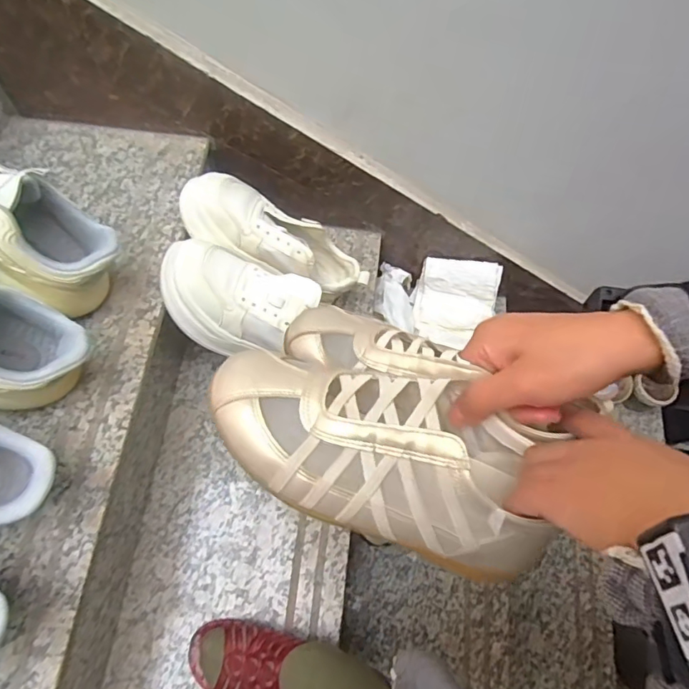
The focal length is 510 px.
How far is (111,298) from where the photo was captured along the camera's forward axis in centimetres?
58.8

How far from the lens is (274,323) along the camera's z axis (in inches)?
23.80

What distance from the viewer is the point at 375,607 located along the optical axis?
2.555 feet

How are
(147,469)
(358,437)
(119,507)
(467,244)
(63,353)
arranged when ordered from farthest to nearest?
(467,244), (147,469), (119,507), (63,353), (358,437)

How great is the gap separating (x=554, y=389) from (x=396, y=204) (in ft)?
1.69

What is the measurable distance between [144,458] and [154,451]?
18 mm

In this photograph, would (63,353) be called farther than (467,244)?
No

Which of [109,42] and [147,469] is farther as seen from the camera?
[147,469]

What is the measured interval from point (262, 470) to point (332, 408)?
0.06m

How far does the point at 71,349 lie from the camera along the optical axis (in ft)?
1.50

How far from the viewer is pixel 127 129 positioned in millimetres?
678

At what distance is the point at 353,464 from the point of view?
0.30m

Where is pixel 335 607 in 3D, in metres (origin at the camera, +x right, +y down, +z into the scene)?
(-0.010, 0.322, 0.629)

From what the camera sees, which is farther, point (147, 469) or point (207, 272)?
point (147, 469)

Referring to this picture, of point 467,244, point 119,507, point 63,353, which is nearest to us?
point 63,353

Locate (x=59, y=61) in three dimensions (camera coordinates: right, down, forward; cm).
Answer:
(-33.2, -32.9, 59.3)

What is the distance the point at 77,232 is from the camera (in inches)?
21.05

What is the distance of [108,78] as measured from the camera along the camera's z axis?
0.61 meters

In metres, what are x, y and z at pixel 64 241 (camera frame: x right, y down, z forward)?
(-0.295, -0.109, 0.540)

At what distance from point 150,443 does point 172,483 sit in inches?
2.55

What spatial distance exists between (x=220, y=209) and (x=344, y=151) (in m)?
0.19

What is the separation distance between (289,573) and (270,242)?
415 millimetres

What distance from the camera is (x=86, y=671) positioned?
529mm
